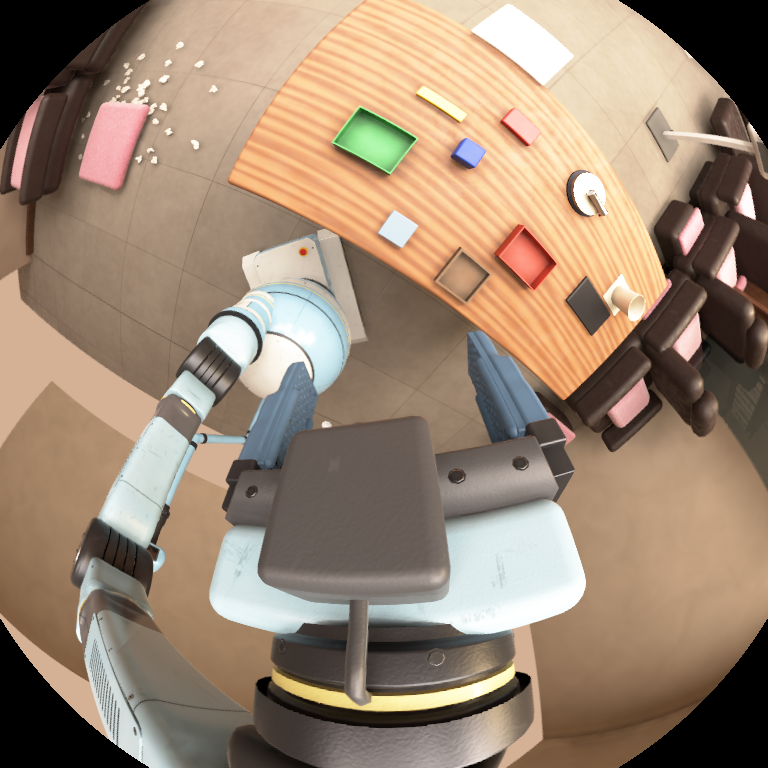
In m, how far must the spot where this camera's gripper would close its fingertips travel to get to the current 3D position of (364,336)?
1.363

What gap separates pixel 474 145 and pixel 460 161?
5.2cm

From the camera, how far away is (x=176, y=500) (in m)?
2.355

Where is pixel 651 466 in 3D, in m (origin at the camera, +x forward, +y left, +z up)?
(1.419, -2.270, -0.700)

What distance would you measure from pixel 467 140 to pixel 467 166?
65 mm

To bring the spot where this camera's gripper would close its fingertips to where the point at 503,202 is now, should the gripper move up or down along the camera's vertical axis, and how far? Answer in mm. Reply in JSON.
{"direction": "up", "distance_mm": 424}

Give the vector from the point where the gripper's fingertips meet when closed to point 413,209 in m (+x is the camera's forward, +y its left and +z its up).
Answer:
(0.369, -0.065, 0.387)

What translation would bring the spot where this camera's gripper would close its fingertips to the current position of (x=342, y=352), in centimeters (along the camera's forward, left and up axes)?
(86.3, 16.0, 10.9)

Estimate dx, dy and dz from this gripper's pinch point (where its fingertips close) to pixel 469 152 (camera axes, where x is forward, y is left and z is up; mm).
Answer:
(245, -178, 476)

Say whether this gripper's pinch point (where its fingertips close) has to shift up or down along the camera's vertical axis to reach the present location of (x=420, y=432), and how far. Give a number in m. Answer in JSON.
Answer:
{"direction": "down", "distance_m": 0.020}

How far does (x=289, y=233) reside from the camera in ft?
4.054

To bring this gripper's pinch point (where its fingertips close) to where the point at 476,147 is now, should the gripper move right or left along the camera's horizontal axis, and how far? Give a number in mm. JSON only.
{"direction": "right", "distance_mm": 193}

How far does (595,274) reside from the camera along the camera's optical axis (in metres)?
0.596

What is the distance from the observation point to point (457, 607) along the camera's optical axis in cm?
3.9

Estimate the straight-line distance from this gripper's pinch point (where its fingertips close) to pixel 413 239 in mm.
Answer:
534

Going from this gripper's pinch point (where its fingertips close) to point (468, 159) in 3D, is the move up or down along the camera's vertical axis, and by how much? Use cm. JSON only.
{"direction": "up", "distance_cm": 46.2}

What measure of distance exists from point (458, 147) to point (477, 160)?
49 mm

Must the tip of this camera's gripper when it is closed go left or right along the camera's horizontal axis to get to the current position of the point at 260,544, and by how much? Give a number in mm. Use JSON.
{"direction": "left", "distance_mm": 34}

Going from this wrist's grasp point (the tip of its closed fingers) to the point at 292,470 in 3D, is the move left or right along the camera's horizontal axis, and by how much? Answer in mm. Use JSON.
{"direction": "left", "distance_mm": 20}

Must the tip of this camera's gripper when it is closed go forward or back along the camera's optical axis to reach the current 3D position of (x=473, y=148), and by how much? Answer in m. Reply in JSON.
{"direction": "forward", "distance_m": 0.238}
